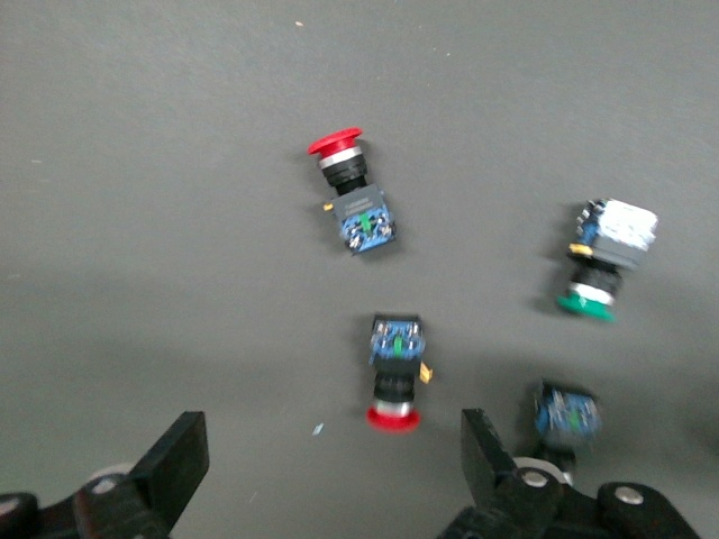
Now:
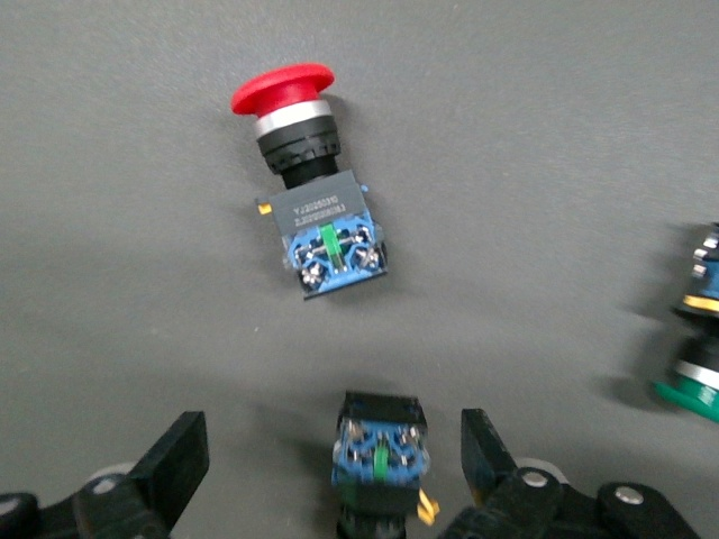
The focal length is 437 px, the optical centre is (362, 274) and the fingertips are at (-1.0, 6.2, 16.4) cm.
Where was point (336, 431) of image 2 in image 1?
[372, 330]
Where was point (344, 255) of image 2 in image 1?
[373, 229]
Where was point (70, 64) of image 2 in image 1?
[206, 129]
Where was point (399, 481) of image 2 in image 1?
[408, 356]
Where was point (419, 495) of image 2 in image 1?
[421, 364]
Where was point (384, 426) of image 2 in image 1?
[400, 324]
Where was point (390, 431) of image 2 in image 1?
[403, 327]
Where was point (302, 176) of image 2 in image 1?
[347, 188]
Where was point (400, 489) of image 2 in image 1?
[409, 361]
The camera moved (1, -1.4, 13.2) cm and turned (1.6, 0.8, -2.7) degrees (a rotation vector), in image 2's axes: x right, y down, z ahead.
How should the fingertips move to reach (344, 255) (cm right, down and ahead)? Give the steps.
Match in image 1: (373, 229)
Lens distortion: small, but the parallax is too slight for a reliable depth
Depth ≈ 15.8 cm
Right of the camera = (x - centre x) · depth / focal length = (344 - 362) · 15.8 / 437 = -0.7 cm
Down from the camera = (y - centre y) · depth / focal length = (255 - 274) · 15.8 / 437 = -0.7 cm
From the fingertips = (right, down, depth) - fingertips = (-0.7, -0.7, 15.8) - (-1.0, 6.2, 16.4) = (0.3, -6.9, -0.6) cm
Is that point where the fingertips would close? no
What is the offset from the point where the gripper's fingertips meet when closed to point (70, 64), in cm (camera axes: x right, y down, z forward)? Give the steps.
Match in image 1: (206, 129)
Lens distortion: small
Corrected for the turn = (206, 129) rotated by (-1.6, -0.8, 2.7) degrees = (207, 134)
Shift in x = 207 - 70 = 137 px
Pixels from centre = 207 - 362 = -155 px
Depth = (focal length · move right - pixels from centre · move ahead) / shift = (437 · 1 - (-155) · 13.2) / 137 = (437 - (-2046)) / 137 = 2483 / 137 = 18.1 cm
Right of the camera ≈ -12.2 cm
Down from the camera ≈ -8.9 cm
From the fingertips = (right, down, depth) - fingertips = (-12.2, -8.9, 18.1) - (-1.0, 6.2, 16.4) = (-11.2, -15.1, 1.7) cm
Is that point where the fingertips would close? no
